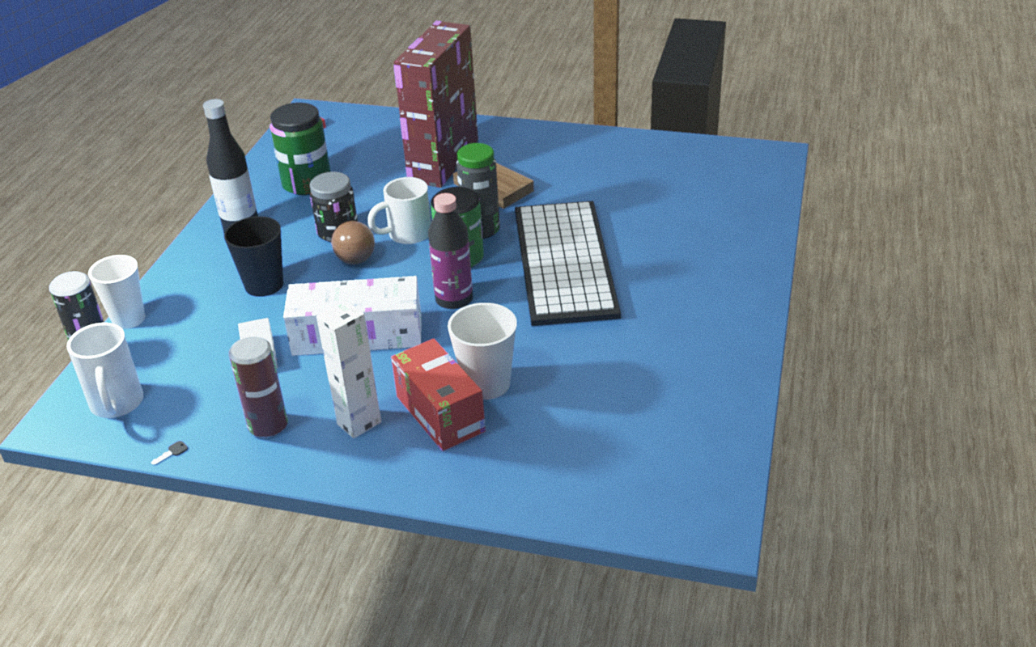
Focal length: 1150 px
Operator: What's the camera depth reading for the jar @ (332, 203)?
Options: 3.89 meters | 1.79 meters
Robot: 1.79 meters
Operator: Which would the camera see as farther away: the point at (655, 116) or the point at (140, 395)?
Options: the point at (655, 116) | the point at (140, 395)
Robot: the point at (655, 116)
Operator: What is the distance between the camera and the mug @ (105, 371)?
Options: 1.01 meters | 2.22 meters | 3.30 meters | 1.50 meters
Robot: 1.50 meters
